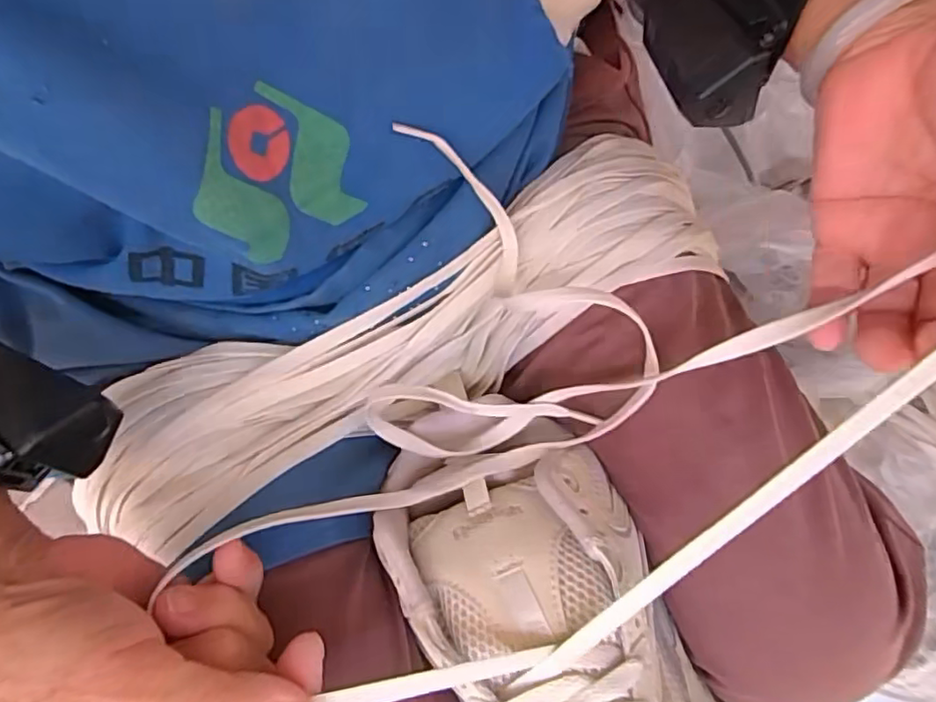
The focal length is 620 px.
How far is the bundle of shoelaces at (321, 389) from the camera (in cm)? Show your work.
Edge pixels: (73, 508), (686, 187)
True span ≈ 33.2 cm
Span in the image = √((686 − 73)² + (508 − 187)²) = 692 px
Depth = focal length × true span ÷ span in the image = 620 × 33.2 ÷ 692 = 29.7 cm
